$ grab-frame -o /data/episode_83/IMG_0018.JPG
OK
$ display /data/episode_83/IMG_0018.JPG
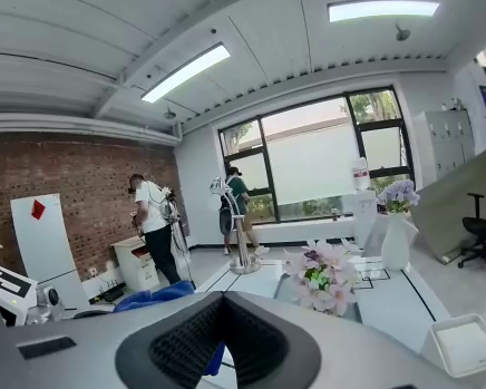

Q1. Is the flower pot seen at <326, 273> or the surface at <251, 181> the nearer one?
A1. The flower pot seen at <326, 273>

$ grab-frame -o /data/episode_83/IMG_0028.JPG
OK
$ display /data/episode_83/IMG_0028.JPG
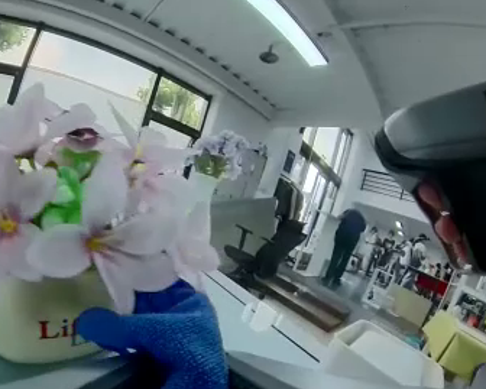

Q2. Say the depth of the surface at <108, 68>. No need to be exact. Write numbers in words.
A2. Two hundred forty-seven centimetres

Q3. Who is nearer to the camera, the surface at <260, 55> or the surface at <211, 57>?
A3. The surface at <260, 55>

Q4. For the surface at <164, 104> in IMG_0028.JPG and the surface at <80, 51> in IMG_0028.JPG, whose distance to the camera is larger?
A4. The surface at <164, 104> in IMG_0028.JPG

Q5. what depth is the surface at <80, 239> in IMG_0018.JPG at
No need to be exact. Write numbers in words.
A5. One hundred seventy-three centimetres

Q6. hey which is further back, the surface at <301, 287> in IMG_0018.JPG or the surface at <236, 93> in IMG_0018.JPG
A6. The surface at <236, 93> in IMG_0018.JPG

